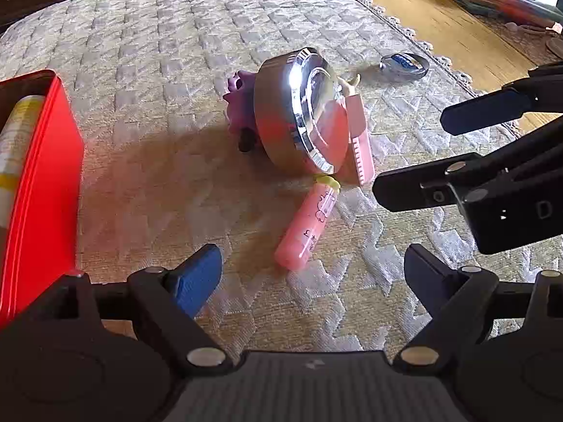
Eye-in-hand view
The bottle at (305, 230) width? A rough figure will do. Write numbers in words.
sixteen millimetres

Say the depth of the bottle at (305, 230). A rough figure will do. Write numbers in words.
one hundred eighty-two millimetres

